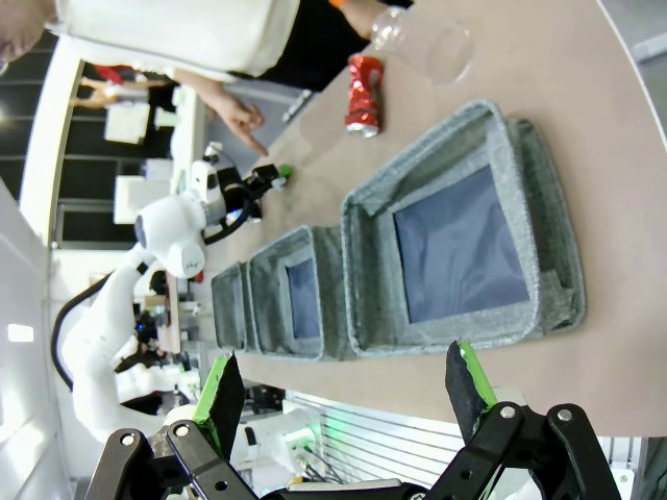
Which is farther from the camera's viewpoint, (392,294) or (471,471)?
(392,294)

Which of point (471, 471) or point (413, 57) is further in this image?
point (413, 57)

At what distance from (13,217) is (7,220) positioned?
21.0 cm

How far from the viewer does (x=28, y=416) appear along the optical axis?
2952 mm

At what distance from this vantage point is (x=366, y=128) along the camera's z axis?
0.554m

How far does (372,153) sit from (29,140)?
646.3cm

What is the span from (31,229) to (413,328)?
5.247 meters

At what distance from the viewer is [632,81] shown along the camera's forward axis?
0.243m

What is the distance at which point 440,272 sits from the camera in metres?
0.458

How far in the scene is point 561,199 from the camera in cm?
31.8

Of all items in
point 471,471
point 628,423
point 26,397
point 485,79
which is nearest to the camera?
point 471,471

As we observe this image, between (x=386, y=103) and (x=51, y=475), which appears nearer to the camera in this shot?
(x=386, y=103)

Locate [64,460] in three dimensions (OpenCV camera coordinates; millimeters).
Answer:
(-3913, 2949, 3980)

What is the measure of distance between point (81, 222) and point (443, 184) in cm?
643.9

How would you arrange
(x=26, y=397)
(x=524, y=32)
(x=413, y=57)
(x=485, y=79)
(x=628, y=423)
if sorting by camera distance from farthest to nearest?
1. (x=26, y=397)
2. (x=413, y=57)
3. (x=485, y=79)
4. (x=524, y=32)
5. (x=628, y=423)

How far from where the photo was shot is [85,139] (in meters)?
5.379

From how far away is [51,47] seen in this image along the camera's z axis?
4541 millimetres

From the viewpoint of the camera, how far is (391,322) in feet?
1.710

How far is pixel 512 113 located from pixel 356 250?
0.272 metres

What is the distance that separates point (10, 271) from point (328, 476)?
4047 millimetres

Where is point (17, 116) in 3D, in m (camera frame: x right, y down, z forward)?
(-5.092, -2.315, 4.280)

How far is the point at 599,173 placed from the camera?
286 mm

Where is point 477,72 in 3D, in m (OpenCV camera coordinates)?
(0.178, -0.228, 0.404)
